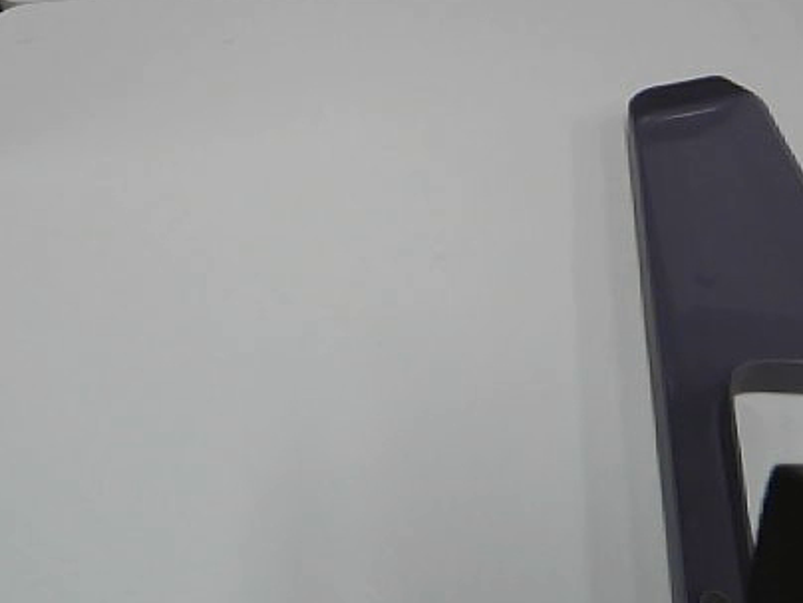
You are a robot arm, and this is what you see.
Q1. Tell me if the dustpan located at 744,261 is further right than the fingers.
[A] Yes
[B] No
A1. A

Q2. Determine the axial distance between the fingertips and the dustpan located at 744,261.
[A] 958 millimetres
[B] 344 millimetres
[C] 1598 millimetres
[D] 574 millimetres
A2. B

